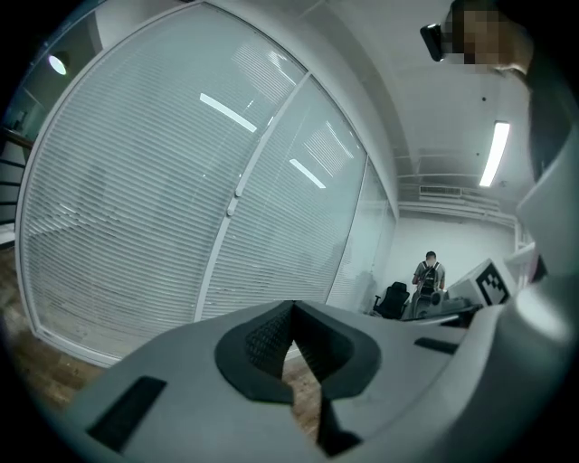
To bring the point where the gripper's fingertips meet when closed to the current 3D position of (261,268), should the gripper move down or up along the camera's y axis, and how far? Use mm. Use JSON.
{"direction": "down", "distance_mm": 162}

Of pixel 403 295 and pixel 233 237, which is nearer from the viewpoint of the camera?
pixel 233 237

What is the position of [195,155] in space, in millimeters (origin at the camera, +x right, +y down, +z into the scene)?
(-421, -343, 489)

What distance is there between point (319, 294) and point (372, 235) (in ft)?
4.157

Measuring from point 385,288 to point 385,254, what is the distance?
0.900m

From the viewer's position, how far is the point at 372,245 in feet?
6.297

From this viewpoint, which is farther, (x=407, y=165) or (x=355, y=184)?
(x=407, y=165)

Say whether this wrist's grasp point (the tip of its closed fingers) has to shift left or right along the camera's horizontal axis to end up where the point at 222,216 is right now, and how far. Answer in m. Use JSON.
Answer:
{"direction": "left", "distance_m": 0.337}

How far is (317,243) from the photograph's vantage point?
42.41 inches

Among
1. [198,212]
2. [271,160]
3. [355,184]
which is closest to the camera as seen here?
[198,212]

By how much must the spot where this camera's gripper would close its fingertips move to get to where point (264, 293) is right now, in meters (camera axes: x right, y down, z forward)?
(-0.173, 0.341, 0.710)

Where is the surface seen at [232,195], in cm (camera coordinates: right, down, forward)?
(-28.1, -17.7, 62.5)

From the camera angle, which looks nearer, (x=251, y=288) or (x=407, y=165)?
(x=251, y=288)

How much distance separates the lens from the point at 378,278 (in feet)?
8.328

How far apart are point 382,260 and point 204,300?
303.9cm

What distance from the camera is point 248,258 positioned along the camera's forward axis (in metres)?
0.733

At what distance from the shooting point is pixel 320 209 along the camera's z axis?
3.445 ft

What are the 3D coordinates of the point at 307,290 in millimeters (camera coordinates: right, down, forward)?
(139, 493, 1083)

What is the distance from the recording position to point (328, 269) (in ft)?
4.059

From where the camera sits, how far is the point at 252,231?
0.735 meters

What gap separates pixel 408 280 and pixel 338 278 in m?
2.648

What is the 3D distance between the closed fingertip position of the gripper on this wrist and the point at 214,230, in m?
0.619

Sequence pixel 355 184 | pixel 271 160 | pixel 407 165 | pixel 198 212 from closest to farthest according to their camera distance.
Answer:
1. pixel 198 212
2. pixel 271 160
3. pixel 355 184
4. pixel 407 165

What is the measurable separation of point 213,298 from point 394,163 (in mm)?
3713

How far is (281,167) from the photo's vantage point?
2.565 ft

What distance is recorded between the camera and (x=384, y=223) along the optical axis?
2.206 metres

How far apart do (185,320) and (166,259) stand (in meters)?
0.344
